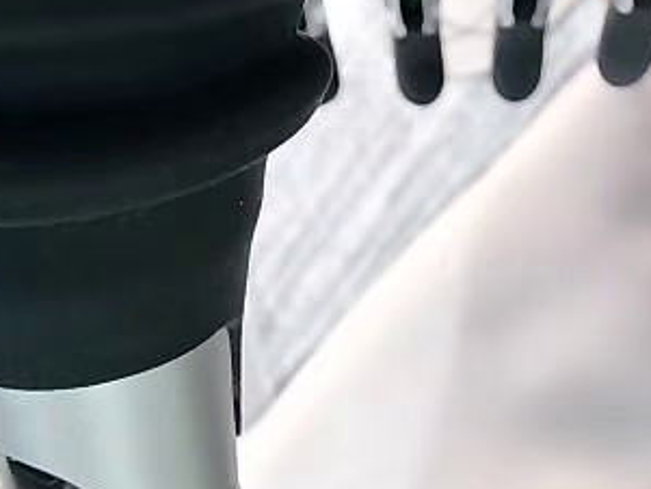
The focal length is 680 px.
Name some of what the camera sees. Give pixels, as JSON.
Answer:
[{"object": "white cloth", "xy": [517, 429]}]

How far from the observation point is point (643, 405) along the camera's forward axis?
23.2 cm

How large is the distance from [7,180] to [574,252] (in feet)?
0.87

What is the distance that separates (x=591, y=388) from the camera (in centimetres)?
23.7

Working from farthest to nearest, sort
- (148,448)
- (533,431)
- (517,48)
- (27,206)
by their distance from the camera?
(533,431)
(517,48)
(148,448)
(27,206)

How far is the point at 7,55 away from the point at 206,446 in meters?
0.05

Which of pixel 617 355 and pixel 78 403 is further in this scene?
pixel 617 355

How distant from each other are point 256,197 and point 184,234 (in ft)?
0.04

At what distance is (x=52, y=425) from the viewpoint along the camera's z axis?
0.07m

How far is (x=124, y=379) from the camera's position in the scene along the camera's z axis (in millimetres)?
72

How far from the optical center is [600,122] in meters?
0.34

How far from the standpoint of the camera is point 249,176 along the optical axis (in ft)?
0.23

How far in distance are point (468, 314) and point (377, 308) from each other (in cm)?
6.0

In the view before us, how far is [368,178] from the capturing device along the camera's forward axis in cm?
94.8

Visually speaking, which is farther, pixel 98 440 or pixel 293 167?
pixel 293 167

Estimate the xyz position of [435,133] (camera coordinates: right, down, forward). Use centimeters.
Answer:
(14.1, -14.1, 84.7)

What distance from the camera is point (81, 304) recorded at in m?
0.07

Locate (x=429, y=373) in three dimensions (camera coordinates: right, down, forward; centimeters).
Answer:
(4.1, 5.1, 26.2)
